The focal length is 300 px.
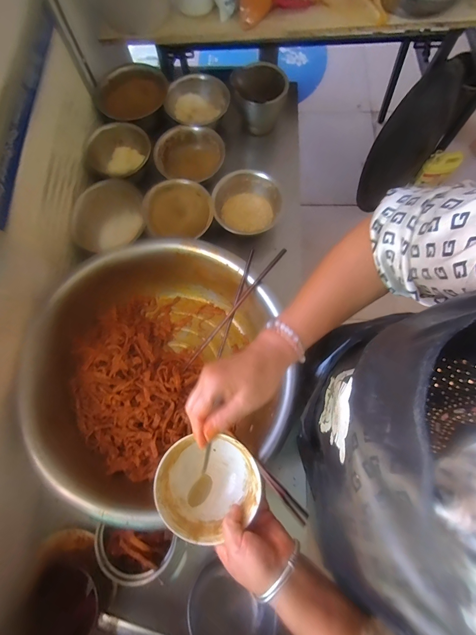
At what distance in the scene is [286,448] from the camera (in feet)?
2.419

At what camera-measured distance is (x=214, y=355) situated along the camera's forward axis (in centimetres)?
77.9

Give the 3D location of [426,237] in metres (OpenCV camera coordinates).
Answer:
(0.168, -0.071, 0.267)

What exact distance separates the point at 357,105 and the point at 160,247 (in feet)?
6.667

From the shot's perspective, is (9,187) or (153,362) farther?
(153,362)

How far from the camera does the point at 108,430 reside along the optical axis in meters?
0.679

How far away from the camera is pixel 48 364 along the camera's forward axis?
643 millimetres

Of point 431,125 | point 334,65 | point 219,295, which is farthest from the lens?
point 334,65

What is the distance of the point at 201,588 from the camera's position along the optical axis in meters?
0.569

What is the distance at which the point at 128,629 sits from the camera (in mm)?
554

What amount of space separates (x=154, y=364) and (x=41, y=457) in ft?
0.909

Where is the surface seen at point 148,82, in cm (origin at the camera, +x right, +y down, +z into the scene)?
(-27.4, -71.9, 91.8)

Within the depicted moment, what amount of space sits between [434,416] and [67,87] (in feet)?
3.310

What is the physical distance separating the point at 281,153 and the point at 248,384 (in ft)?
3.327

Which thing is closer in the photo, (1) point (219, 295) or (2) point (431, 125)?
(1) point (219, 295)

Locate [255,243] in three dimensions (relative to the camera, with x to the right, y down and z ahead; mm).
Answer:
(52, -227, 922)

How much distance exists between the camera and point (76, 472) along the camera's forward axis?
1.826 ft

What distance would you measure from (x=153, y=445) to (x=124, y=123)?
0.866 m

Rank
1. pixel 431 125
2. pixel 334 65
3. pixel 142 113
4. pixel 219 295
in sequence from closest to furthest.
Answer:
1. pixel 219 295
2. pixel 142 113
3. pixel 431 125
4. pixel 334 65

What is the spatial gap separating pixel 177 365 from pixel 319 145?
186.9cm

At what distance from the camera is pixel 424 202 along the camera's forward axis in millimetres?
294

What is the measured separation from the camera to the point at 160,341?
0.766m

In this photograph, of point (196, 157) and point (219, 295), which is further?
point (196, 157)
